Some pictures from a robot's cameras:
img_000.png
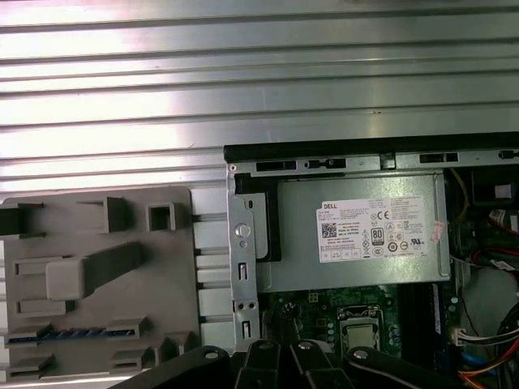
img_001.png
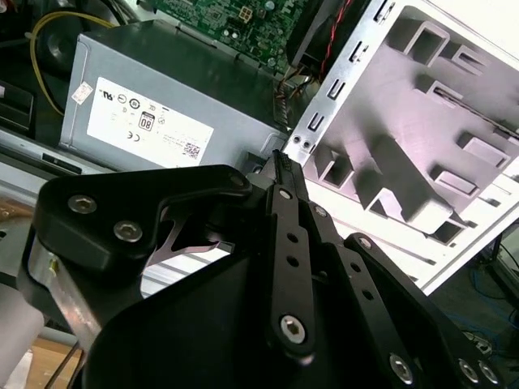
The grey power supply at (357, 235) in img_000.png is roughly 3.0 in across.
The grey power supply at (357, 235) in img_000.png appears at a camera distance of 8.8 in.
